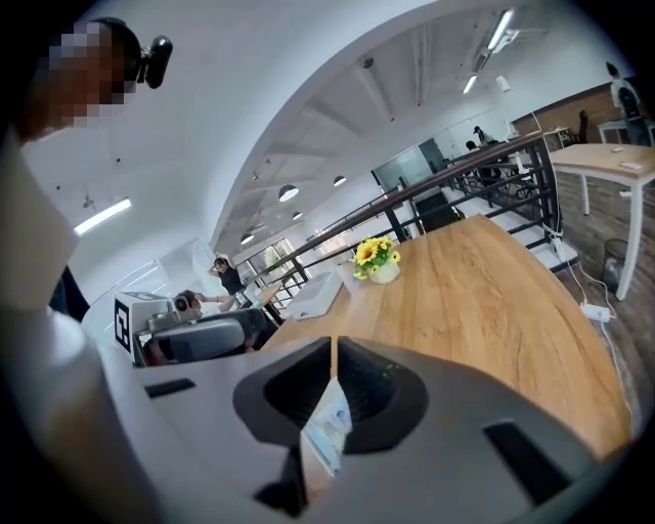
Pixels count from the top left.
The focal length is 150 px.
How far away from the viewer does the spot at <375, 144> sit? 473.4 centimeters
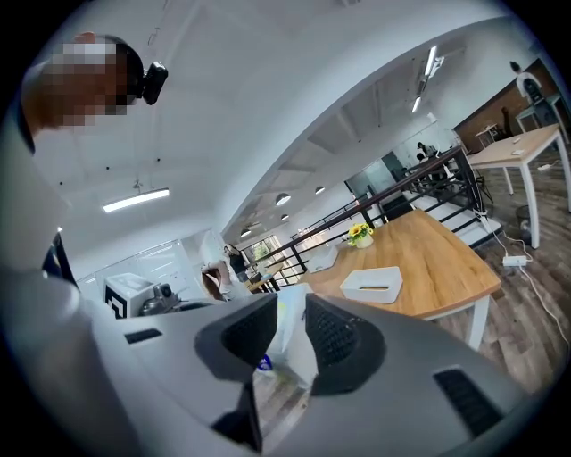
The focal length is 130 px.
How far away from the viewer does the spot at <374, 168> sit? 542.3 centimeters
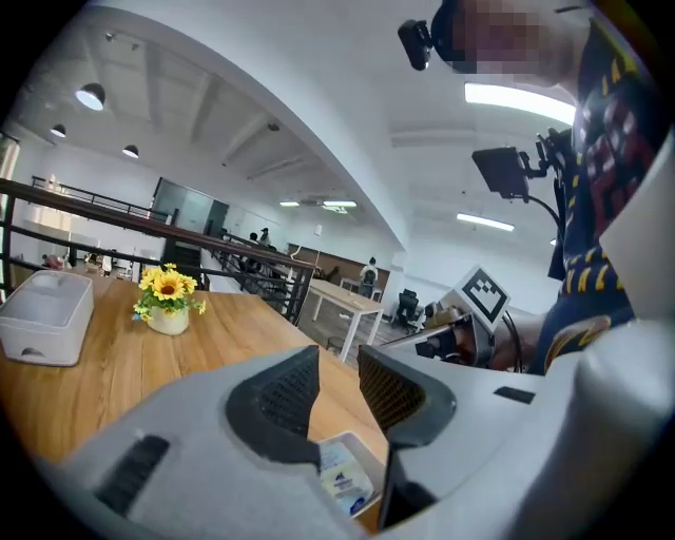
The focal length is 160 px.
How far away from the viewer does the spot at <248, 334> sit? 48.5 centimeters
